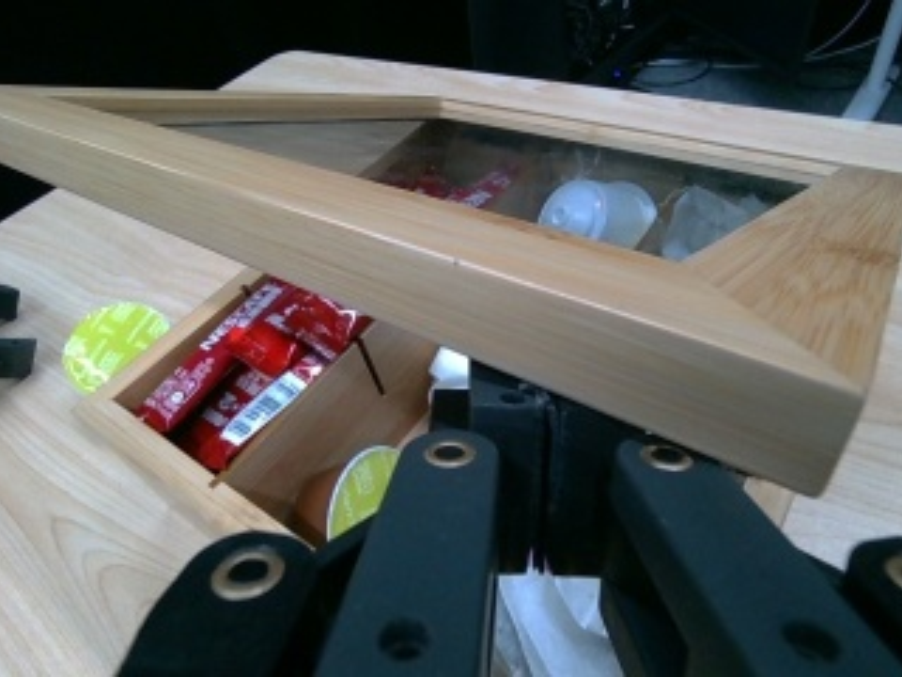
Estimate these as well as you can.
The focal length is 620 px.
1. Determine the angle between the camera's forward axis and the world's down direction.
45°
